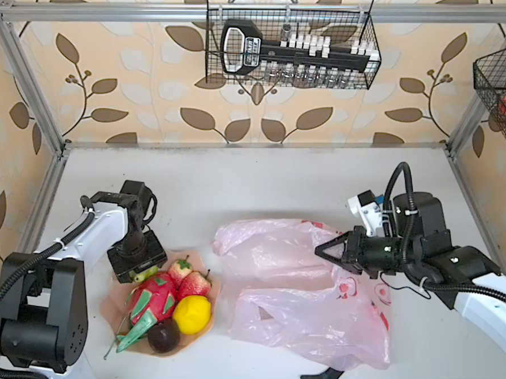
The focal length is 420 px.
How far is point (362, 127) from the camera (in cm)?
121.1
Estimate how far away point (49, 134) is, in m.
1.21
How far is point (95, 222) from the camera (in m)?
0.61
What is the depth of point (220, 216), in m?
1.07
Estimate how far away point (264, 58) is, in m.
0.87
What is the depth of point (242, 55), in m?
0.87
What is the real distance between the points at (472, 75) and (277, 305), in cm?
64.5
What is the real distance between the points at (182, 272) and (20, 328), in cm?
44.2
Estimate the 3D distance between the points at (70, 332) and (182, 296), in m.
0.41
